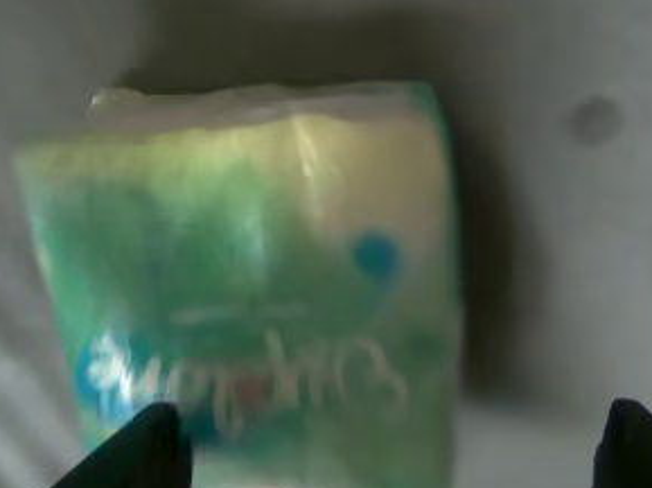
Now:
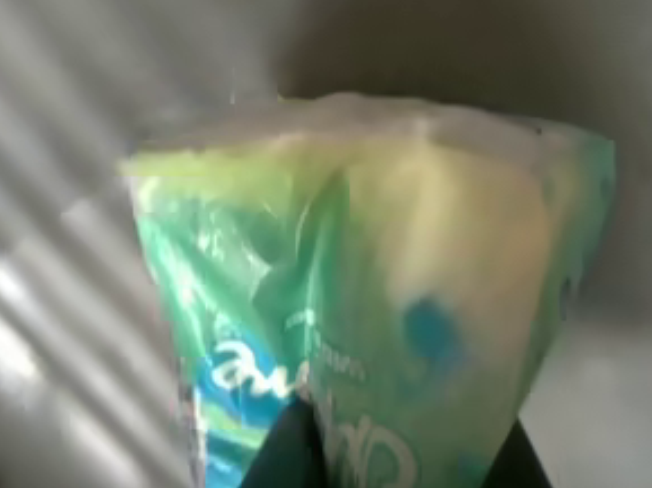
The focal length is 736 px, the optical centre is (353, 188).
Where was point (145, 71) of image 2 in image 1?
[14, 282]
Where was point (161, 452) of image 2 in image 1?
out of view
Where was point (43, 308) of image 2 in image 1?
out of view
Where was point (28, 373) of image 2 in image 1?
out of view
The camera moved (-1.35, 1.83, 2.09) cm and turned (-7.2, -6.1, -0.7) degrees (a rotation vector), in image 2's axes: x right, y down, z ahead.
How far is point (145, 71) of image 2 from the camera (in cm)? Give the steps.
Match in image 1: (14, 282)
Lens distortion: small
Without the rotation = (14, 282) rotated by (7.2, 6.1, 0.7) degrees = (107, 184)
Shift in y = 184 - 71 = 113 px
Pixels from centre = 184 - 188 = -4 px
Depth = (focal length × move down - pixels from centre × move ahead) / shift = (736 × 1.83 - (-4) × 2.09) / 113 = (1346.88 - (-8.36)) / 113 = 1355.24 / 113 = 12.0 cm
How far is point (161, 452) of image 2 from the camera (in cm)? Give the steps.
Match in image 1: out of view, so can't triangulate
Depth by eye ≈ 15.9 cm
